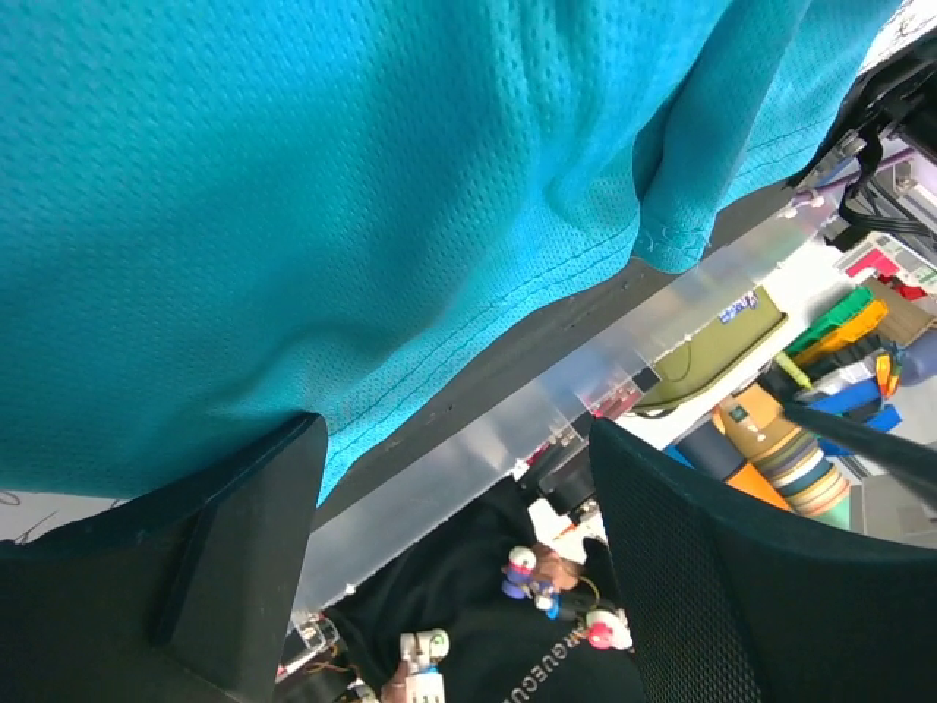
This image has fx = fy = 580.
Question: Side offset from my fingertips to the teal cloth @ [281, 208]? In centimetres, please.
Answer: 2.2 cm left

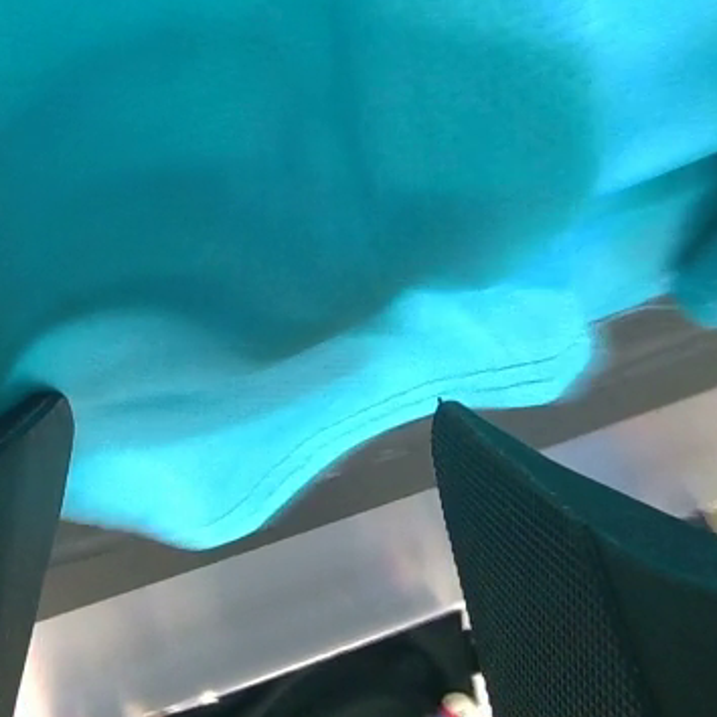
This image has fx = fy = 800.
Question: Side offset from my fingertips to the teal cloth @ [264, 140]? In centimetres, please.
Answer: 0.3 cm right

